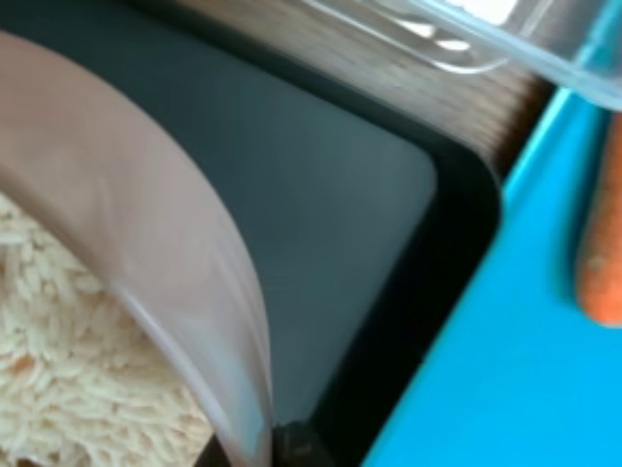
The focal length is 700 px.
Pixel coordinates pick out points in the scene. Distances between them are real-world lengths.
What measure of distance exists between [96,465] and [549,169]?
20.5 cm

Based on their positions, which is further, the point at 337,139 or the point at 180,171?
the point at 337,139

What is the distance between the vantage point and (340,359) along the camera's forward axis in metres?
0.285

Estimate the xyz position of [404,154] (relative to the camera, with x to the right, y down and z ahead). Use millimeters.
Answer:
(34, -29, 262)

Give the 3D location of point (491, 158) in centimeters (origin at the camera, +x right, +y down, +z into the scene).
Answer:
(6.7, -2.8, 26.8)

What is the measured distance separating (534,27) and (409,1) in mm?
47

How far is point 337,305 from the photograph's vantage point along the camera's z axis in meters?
0.278

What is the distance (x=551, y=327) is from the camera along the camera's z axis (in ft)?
0.949

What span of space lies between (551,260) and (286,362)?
4.39 inches

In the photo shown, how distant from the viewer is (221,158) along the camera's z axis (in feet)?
0.836

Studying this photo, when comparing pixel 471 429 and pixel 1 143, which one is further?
pixel 471 429

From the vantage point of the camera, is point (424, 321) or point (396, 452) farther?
point (396, 452)

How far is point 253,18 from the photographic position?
0.242 meters

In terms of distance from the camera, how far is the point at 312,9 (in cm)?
24.3

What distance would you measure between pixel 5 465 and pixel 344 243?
0.166 meters

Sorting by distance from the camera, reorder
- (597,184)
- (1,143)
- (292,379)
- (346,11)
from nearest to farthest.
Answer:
(1,143)
(346,11)
(597,184)
(292,379)

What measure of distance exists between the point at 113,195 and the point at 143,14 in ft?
0.574

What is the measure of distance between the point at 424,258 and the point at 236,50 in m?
0.106

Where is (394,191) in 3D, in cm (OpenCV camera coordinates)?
(3.1, -1.6, 26.7)

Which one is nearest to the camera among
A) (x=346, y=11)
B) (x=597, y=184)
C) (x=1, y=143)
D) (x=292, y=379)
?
(x=1, y=143)

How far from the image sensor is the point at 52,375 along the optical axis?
117mm

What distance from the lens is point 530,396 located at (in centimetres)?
29.8

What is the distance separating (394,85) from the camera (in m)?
0.255
